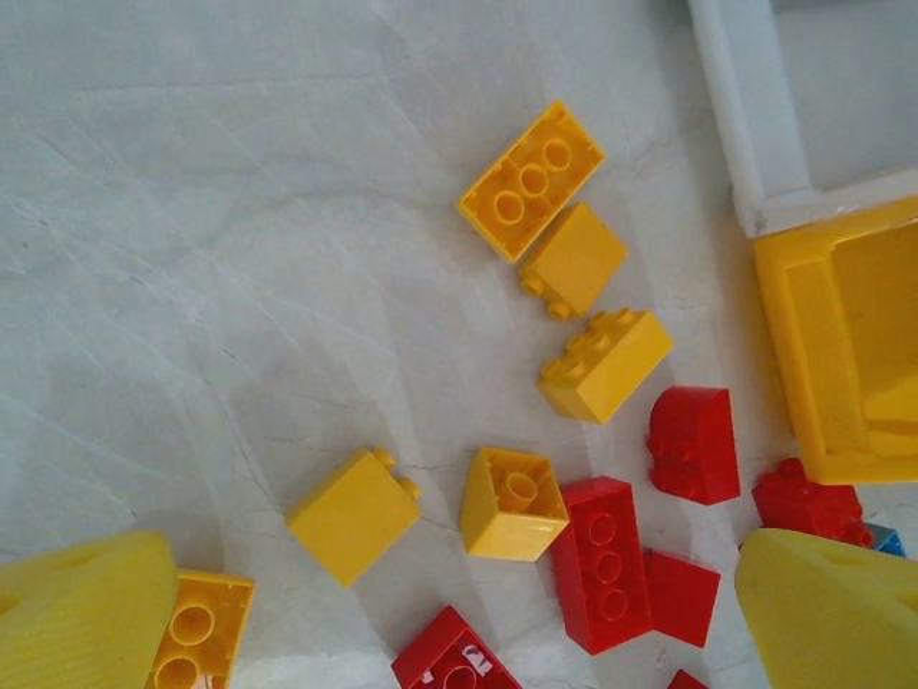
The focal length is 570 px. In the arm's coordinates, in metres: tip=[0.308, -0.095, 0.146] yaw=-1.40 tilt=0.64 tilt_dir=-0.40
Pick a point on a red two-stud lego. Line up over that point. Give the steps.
Red two-stud lego: at (448, 656)
Spot straight below the gripper: (327, 464)
Offset right in the image ≈ 0.042 m
Offset up in the image ≈ -0.070 m
Image right, in the arm's axes = (cos(yaw), sin(yaw)) = (cos(-1.40), sin(-1.40)) = (0.170, -0.985)
Image up, in the arm's axes = (-sin(yaw), cos(yaw)) = (0.985, 0.170)
Move = offset right * image right + offset up * image up = 0.042 * (0.170, -0.985) + (-0.070) * (0.985, 0.170) = (-0.062, -0.053) m
New position = tip + move = (0.308, -0.095) + (-0.062, -0.053) = (0.246, -0.148) m
Distance to move = sqrt((-0.062)^2 + (-0.053)^2) = 0.082 m
Lined up to begin with (within 0.02 m)? 0.082 >= 0.02, so no
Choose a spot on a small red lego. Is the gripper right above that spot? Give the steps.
Small red lego: at (690, 441)
Spot straight below the gripper: (327, 464)
Offset right in the image ≈ 0.150 m
Offset up in the image ≈ 0.005 m
Image right, in the arm's axes = (cos(yaw), sin(yaw)) = (cos(-1.40), sin(-1.40)) = (0.170, -0.985)
Image up, in the arm's axes = (-sin(yaw), cos(yaw)) = (0.985, 0.170)
Move = offset right * image right + offset up * image up = 0.150 * (0.170, -0.985) + 0.005 * (0.985, 0.170) = (0.030, -0.147) m
New position = tip + move = (0.308, -0.095) + (0.030, -0.147) = (0.338, -0.242) m
Distance to move = sqrt(0.030^2 + (-0.147)^2) = 0.150 m
Lined up (within 0.02 m)? 0.150 >= 0.02, so no
